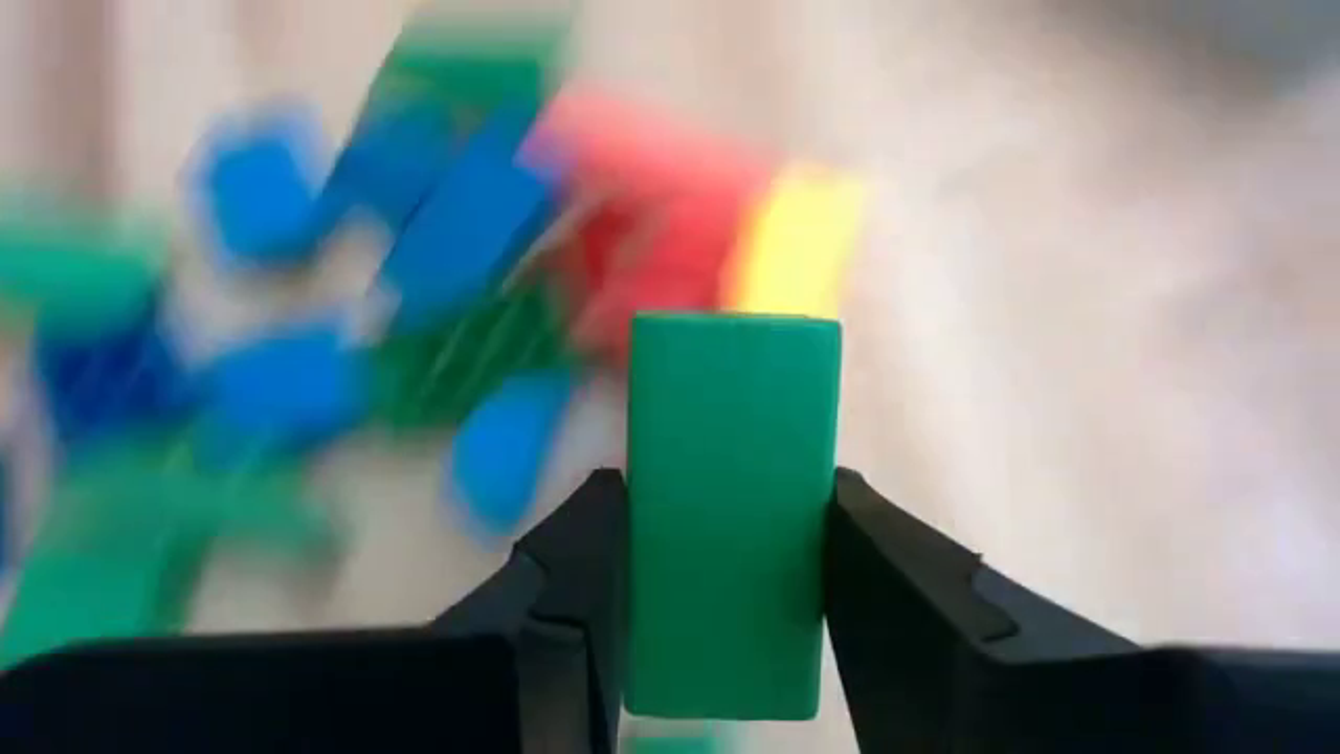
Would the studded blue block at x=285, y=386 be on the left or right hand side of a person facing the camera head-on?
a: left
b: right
b
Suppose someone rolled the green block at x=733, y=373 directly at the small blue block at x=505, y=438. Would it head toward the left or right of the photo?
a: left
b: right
a
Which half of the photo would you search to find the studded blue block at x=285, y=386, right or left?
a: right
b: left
b
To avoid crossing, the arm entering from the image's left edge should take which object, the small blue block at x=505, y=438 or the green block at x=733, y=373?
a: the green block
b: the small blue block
b
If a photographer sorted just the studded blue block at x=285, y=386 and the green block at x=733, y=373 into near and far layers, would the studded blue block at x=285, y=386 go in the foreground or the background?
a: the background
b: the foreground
a
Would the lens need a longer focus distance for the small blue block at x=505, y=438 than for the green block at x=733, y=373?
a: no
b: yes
b
